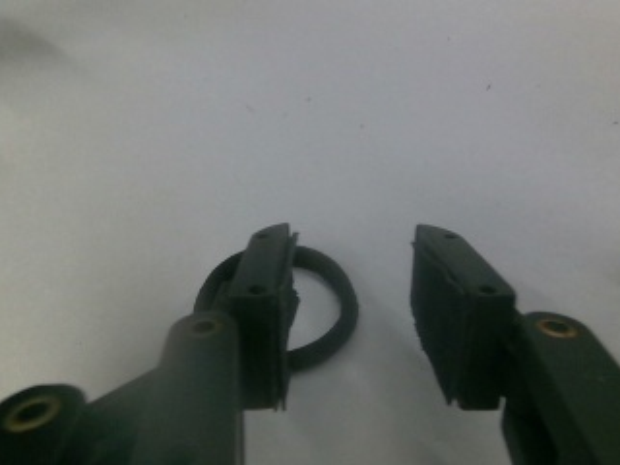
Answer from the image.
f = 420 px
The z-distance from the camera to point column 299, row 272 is 140 mm.
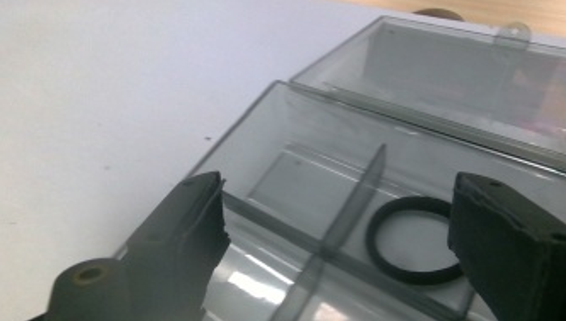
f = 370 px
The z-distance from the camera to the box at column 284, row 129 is 217 mm.
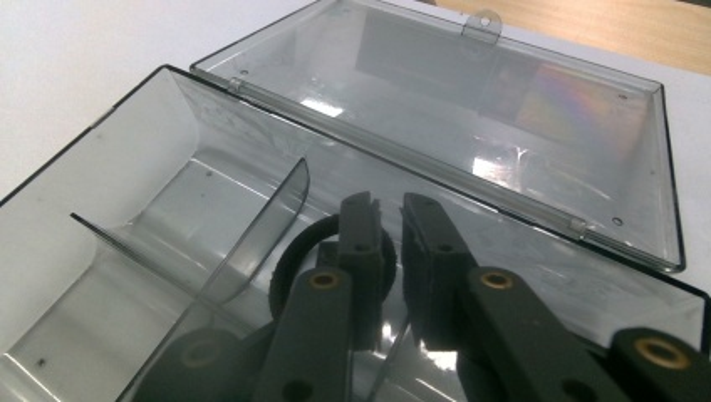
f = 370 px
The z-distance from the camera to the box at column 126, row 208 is 148 mm.
